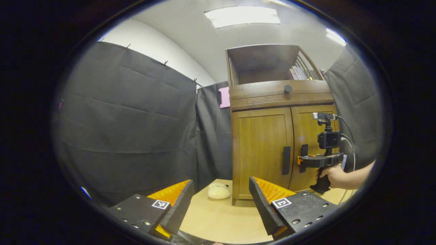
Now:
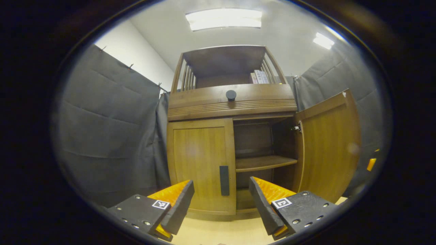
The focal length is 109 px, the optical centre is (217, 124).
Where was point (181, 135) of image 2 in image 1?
moved
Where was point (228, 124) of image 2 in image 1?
moved
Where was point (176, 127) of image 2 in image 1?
moved
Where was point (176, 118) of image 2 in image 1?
moved
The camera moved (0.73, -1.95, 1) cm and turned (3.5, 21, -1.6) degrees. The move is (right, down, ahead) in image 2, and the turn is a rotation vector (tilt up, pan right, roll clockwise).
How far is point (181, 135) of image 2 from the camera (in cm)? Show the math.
Match in image 1: it moved, so can't triangulate
Depth ≈ 16.1 cm
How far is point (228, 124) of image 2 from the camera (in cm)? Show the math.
Match in image 1: it moved, so can't triangulate
Depth ≈ 15.5 cm
